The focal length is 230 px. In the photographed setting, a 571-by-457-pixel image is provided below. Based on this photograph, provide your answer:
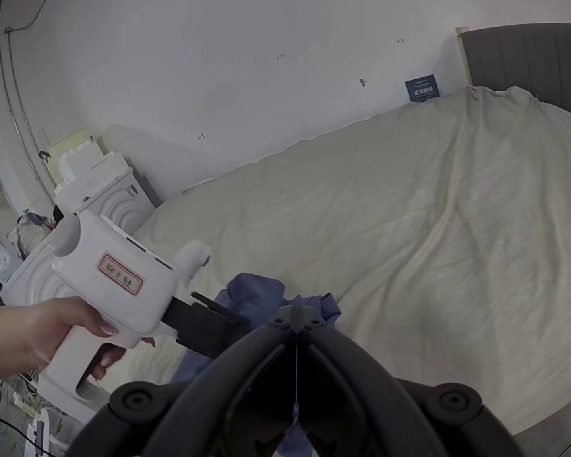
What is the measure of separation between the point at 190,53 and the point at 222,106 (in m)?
0.385

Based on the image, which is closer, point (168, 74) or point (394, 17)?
point (394, 17)

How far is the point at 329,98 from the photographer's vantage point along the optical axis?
3.391 feet

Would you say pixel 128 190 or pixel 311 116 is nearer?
pixel 311 116

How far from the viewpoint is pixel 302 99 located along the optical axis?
3.479 ft

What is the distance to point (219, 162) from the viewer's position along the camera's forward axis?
1.360 metres

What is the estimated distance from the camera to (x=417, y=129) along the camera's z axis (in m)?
0.615

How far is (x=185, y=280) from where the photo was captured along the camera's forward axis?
184 millimetres

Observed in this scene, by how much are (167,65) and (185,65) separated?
136 mm

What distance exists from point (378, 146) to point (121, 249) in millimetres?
698

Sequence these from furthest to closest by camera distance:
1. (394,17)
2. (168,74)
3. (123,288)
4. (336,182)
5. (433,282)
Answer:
(168,74) → (394,17) → (336,182) → (433,282) → (123,288)

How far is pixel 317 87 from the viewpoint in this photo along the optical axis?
3.310ft

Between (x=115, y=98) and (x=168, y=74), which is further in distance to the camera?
(x=115, y=98)

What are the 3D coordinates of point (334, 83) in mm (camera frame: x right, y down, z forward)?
(245, -731, 983)

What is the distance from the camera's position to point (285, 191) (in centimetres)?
67.4

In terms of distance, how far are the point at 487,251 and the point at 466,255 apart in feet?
0.111

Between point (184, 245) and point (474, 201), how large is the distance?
2.527ft

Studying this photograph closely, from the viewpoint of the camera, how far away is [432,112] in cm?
68.1

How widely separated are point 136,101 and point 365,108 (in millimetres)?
1459

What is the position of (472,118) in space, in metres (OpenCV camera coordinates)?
(0.572, -0.325, 0.486)

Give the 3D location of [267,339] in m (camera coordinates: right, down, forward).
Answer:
(-0.007, 0.042, 0.081)

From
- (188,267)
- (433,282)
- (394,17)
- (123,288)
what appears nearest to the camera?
(123,288)

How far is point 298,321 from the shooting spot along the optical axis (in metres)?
0.093
